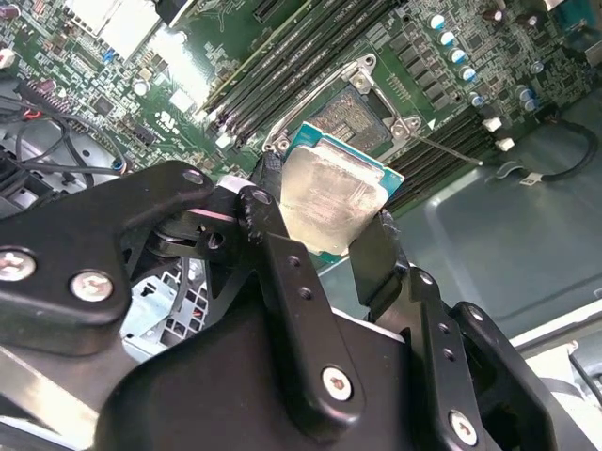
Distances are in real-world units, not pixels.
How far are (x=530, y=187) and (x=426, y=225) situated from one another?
0.07m

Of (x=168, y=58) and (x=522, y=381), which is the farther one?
(x=168, y=58)

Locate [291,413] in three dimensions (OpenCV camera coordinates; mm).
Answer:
(-1, 31, 60)

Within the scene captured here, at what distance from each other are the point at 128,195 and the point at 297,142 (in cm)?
6.7

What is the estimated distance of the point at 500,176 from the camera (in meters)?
0.27

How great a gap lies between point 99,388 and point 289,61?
233 mm

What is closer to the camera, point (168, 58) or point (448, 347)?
point (448, 347)

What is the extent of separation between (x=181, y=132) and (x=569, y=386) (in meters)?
0.39

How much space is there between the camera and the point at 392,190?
144 millimetres

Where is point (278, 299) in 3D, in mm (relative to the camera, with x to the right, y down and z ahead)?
(-4, 15, 75)

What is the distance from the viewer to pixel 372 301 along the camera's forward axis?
0.425ft

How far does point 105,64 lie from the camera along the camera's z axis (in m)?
0.25

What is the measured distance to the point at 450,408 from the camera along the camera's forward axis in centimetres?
7.0

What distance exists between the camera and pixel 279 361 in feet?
0.22

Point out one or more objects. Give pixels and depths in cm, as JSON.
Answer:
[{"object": "cpu", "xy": [331, 196], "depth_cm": 14.5}, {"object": "thin metal rod", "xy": [451, 150], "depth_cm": 28.0}]

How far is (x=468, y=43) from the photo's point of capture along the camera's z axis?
0.783 ft

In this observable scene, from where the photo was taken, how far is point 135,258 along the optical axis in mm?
92

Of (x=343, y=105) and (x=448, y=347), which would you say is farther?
(x=343, y=105)
